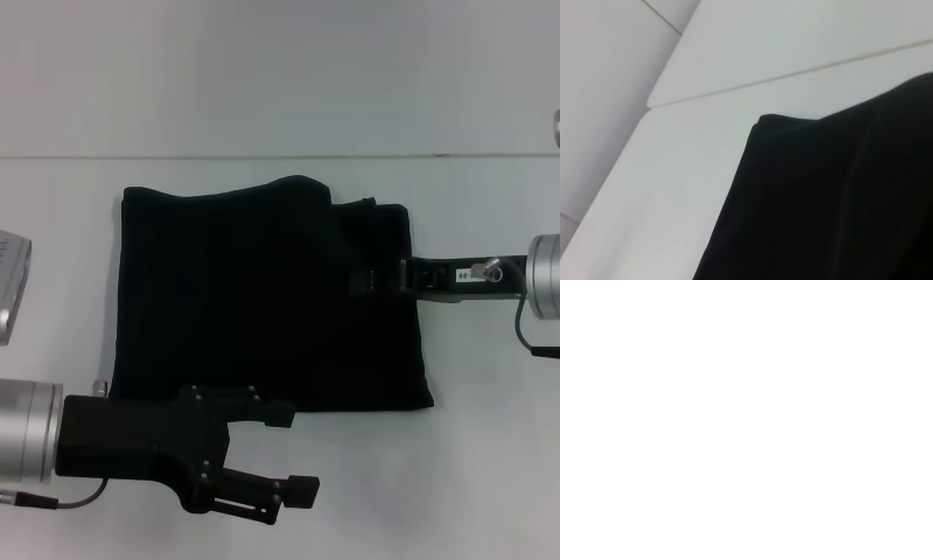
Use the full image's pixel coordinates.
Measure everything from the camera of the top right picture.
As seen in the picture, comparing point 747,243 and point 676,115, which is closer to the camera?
point 747,243

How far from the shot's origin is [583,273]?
1.839 ft

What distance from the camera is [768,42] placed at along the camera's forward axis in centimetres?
55.4

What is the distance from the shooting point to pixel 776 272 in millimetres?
329

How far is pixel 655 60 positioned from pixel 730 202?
463 mm

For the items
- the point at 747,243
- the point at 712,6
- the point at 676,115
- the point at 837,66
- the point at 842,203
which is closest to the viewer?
the point at 842,203

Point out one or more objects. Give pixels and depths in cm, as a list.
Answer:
- black shirt [848, 219]: 30.2 cm

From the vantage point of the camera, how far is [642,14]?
0.782 m

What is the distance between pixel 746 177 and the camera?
1.361 feet

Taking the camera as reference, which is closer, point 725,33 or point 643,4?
point 725,33

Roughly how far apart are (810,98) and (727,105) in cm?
14.0

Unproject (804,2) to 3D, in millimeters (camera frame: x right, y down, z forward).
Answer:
(71, -169, 546)

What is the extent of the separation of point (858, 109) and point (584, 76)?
0.508m

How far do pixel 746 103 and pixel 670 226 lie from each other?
16.2 centimetres

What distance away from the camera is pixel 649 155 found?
62.0 cm

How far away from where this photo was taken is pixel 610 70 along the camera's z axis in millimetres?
744

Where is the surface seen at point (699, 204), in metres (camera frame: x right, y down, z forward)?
(-0.049, 0.068, 0.462)

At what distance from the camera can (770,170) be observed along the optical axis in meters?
0.397
